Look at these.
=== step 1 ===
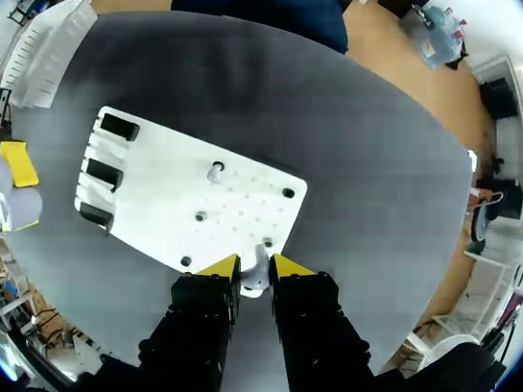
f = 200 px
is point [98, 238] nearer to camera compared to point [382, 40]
Yep.

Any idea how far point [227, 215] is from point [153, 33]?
29.5 cm.

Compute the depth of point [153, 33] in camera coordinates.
20.0 cm.

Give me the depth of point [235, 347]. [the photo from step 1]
25.0 cm.

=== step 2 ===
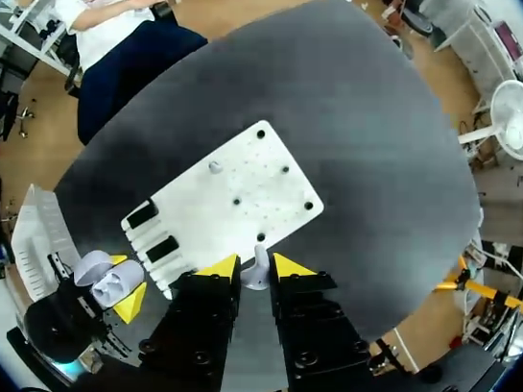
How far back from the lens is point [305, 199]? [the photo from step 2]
28.7 cm.

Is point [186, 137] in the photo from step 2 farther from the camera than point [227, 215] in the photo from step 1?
Yep.

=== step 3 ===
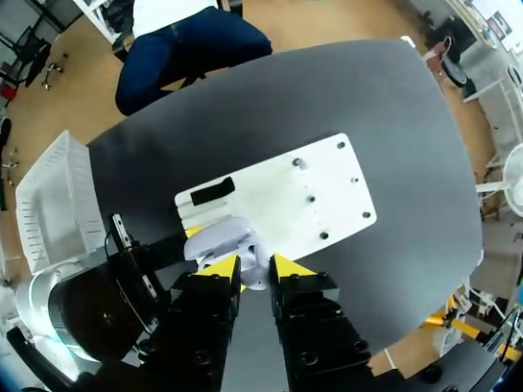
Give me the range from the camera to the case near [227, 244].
12.1 cm.

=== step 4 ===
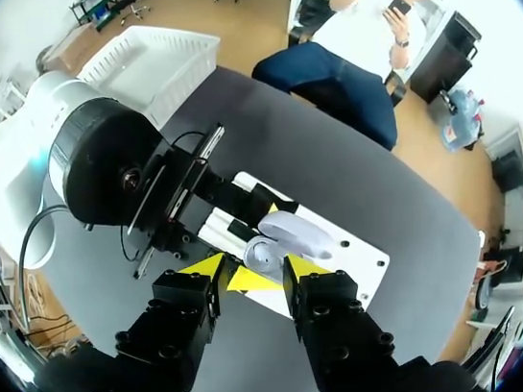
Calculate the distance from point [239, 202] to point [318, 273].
7.2 cm.

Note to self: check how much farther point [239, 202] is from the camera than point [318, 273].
4.8 cm.

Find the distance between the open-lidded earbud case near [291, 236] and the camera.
11.2 cm.

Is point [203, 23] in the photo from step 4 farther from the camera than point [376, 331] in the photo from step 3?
Yep.

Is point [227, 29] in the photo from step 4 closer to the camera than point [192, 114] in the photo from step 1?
Nope.

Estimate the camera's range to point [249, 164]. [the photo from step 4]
32.7 cm.

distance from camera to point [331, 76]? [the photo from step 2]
28.9 cm.

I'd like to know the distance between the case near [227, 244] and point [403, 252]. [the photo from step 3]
35.4 cm.

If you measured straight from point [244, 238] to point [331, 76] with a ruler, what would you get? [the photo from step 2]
30.0 cm.

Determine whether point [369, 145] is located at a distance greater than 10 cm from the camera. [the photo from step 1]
Yep.

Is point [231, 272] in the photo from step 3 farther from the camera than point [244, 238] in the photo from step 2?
Nope.

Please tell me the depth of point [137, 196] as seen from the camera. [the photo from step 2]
29.5 cm.

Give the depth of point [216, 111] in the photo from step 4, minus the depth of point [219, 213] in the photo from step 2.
6.2 cm.

